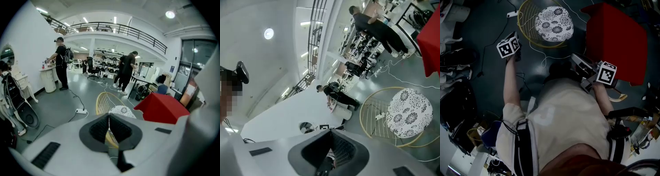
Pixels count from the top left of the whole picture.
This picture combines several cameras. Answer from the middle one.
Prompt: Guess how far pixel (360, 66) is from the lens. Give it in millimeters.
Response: About 2832 millimeters.

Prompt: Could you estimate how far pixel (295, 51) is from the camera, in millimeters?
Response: About 4193 millimeters.

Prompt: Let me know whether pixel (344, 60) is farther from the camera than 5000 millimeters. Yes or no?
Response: No.

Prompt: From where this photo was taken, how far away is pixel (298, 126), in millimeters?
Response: About 2017 millimeters.

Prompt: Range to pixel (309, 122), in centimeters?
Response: About 217.9 centimeters.

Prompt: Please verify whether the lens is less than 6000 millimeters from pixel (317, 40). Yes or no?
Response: Yes.

